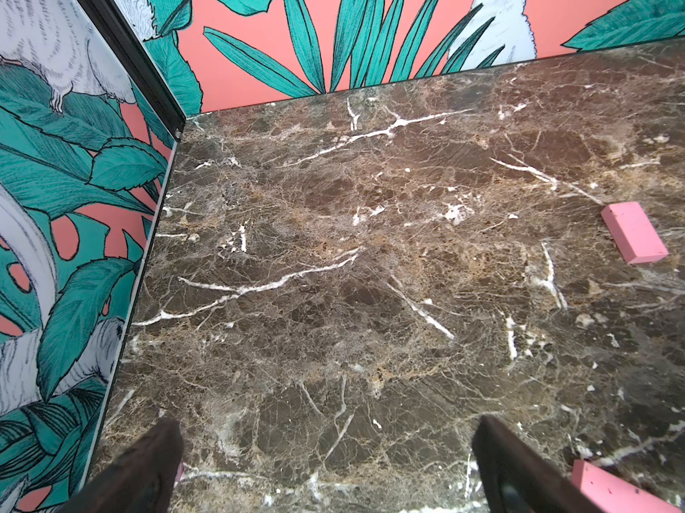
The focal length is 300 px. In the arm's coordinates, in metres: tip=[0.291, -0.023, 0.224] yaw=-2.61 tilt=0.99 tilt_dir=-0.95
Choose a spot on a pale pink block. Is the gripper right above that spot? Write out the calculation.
Pale pink block: at (638, 510)
Spot straight below the gripper: (359, 441)
Gap right in the image ≈ 0.198 m
Gap up in the image ≈ -0.041 m
Image right, in the arm's axes = (cos(yaw), sin(yaw)) = (cos(-2.61), sin(-2.61)) = (-0.862, -0.507)
Image up, in the arm's axes = (-sin(yaw), cos(yaw)) = (0.507, -0.862)
Move = gap right × image right + gap up × image up = 0.198 × (-0.862, -0.507) + (-0.041) × (0.507, -0.862) = (-0.191, -0.065) m
New position = tip + move = (0.291, -0.023) + (-0.191, -0.065) = (0.100, -0.088) m
Distance to move = √((-0.191)² + (-0.065)²) = 0.202 m
Lined up (within 0.02 m)? 0.202 ≥ 0.02, so no
